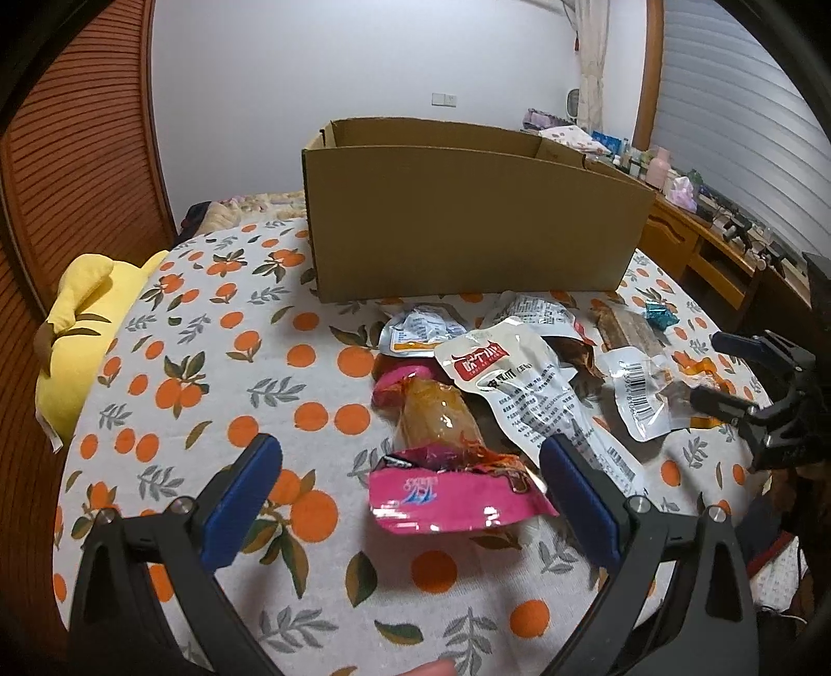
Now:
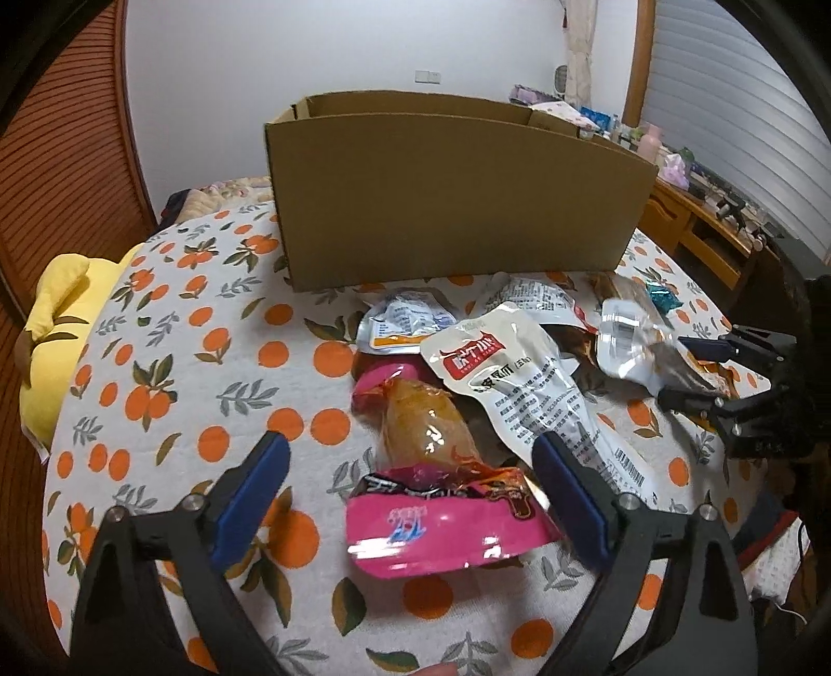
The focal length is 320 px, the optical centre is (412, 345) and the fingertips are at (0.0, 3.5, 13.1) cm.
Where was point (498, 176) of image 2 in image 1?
[506, 204]
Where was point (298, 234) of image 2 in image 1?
[327, 251]
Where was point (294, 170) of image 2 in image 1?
[327, 193]
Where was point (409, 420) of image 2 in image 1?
[423, 408]
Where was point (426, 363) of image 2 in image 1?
[439, 365]
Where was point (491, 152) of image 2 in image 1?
[499, 182]
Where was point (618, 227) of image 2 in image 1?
[617, 251]
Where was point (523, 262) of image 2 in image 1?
[529, 283]
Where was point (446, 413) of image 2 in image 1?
[456, 405]
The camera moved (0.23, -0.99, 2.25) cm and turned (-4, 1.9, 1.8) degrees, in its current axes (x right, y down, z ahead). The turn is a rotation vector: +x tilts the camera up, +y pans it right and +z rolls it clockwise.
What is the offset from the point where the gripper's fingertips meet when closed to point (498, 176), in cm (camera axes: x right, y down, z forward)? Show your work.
Match in image 1: (506, 204)
Lens distortion: too large to triangulate
Depth by eye ≈ 17.6 cm
Right of the camera ≈ 5.4 cm
Down from the camera ≈ -10.6 cm
Offset = (right, down, depth) - fingertips = (5.4, -10.6, 17.6) - (0.0, 3.5, 13.1) = (5.4, -14.1, 4.5) cm
Between the fingers? no
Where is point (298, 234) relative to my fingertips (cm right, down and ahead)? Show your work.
Match in image 1: (327, 251)
Lens distortion: too large to triangulate
Depth by eye ≈ 18.0 cm
Right of the camera ≈ -7.1 cm
Down from the camera ≈ -6.8 cm
Offset = (right, down, depth) - fingertips = (-7.1, -6.8, 18.0) - (0.0, 3.5, 13.1) = (-7.1, -10.3, 4.9) cm
Between the fingers? no
